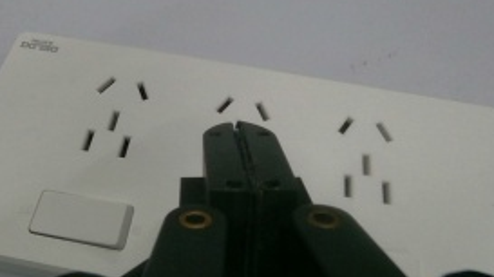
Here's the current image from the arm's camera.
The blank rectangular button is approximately 0.5 inches in width.
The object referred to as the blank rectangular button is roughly 1.2 inches long.
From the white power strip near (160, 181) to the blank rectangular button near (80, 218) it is 1.1 inches.
